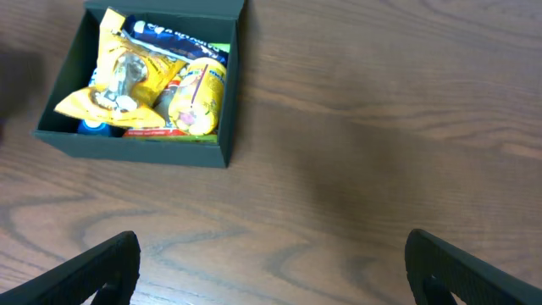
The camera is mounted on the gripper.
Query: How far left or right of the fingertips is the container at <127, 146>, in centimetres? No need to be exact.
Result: 16 centimetres to the left
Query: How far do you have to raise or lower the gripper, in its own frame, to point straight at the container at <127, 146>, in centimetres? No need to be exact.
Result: 5 centimetres down
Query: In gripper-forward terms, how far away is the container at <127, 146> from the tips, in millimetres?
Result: approximately 216 millimetres
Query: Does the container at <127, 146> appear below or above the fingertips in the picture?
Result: above
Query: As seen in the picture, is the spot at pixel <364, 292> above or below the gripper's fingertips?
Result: below
